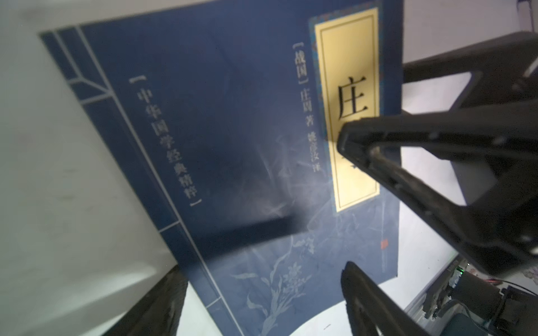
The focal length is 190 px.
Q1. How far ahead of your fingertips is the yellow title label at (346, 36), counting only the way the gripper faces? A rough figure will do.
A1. 3 cm

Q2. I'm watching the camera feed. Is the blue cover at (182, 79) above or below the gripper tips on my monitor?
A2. above

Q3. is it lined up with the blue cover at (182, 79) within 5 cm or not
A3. no

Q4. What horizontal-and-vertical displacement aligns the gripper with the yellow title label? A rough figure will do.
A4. right 3 cm and up 10 cm

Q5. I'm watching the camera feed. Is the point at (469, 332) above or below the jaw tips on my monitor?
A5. below

